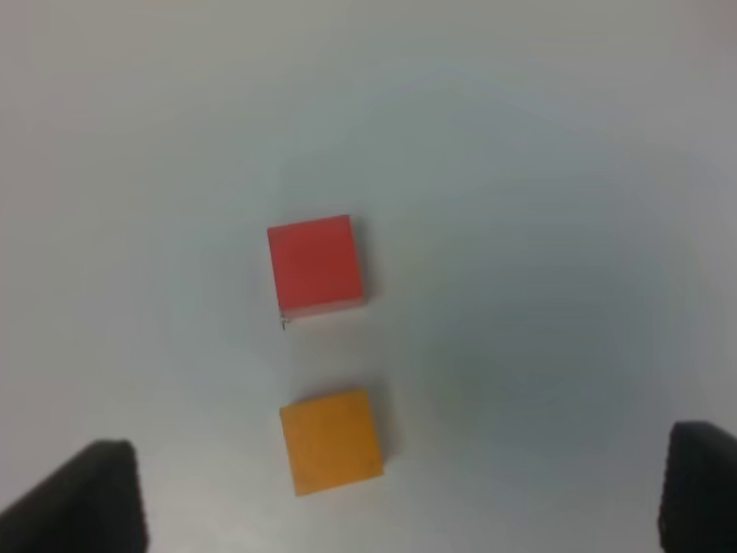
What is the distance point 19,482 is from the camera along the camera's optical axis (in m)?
0.383

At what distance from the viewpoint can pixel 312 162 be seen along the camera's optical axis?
1.415 ft

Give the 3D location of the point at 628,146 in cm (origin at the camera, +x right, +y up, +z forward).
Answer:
(14.9, 7.5, 43.8)

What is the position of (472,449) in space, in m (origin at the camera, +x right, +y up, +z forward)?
(0.054, -0.089, 0.392)

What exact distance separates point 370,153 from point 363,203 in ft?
0.101

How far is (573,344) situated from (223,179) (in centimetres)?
21.3

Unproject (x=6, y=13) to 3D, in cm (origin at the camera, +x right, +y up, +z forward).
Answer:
(-21.4, 15.6, 45.3)

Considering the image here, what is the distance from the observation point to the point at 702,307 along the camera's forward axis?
1.358ft

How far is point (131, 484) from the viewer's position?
0.378 feet

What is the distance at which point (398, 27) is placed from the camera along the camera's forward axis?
1.497ft

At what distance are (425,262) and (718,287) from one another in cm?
16.0

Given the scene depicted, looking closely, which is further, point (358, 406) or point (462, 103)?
point (462, 103)

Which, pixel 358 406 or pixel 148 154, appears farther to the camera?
pixel 148 154

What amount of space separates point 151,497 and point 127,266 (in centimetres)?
12.2

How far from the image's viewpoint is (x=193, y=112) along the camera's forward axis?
0.438 m

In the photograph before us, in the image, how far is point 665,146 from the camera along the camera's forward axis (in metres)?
0.439

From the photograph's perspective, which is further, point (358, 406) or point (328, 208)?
point (328, 208)

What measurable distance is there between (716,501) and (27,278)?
1.258 feet

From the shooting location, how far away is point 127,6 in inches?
17.96

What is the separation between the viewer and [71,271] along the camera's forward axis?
0.411 metres

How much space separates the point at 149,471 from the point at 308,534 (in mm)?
86
